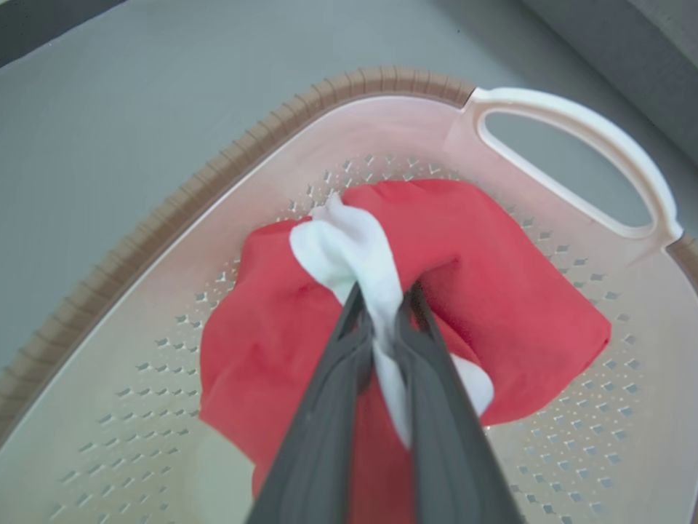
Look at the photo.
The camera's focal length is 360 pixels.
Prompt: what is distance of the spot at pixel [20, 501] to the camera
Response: The spot at pixel [20, 501] sits about 128 millimetres away.

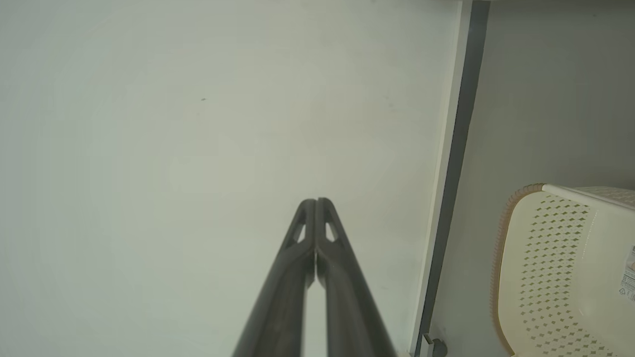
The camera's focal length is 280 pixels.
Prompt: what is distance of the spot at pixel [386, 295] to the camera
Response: The spot at pixel [386, 295] sits about 852 millimetres away.

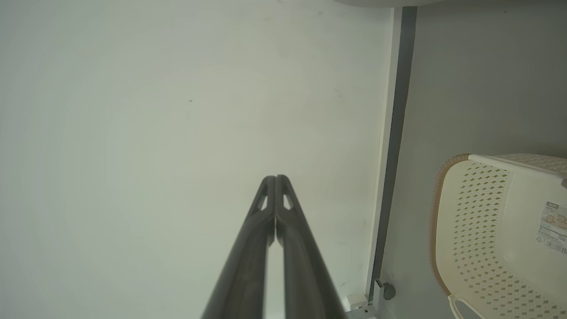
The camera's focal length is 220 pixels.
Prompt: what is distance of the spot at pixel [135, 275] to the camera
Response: The spot at pixel [135, 275] sits about 710 millimetres away.

